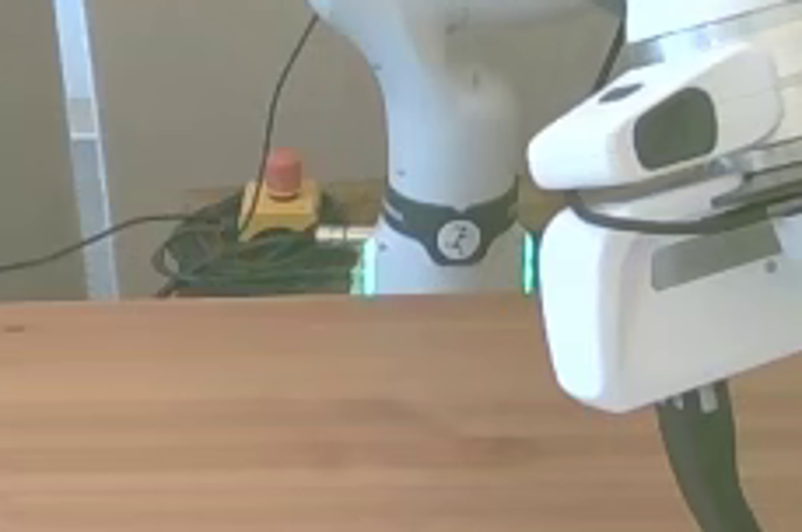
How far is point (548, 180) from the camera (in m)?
0.506
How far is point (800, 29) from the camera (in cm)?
46.8
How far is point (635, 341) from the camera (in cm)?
49.5
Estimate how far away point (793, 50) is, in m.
0.469
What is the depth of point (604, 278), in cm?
48.3
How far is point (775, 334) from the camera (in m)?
0.509
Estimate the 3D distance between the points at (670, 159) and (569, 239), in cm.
4.4
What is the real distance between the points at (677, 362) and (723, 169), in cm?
7.0
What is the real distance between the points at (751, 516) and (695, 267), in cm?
10.0
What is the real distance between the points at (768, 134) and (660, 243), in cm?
5.1
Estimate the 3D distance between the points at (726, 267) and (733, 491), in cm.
8.6
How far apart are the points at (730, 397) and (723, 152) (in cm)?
9.4
